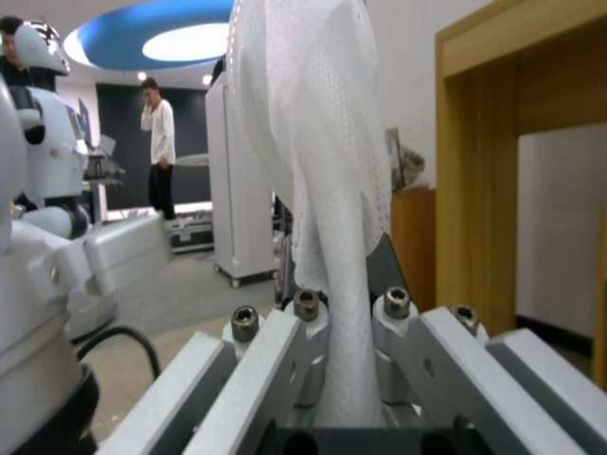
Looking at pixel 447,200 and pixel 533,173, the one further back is pixel 533,173.
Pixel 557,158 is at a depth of 103.7 cm.
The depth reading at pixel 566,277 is 102.6 cm.
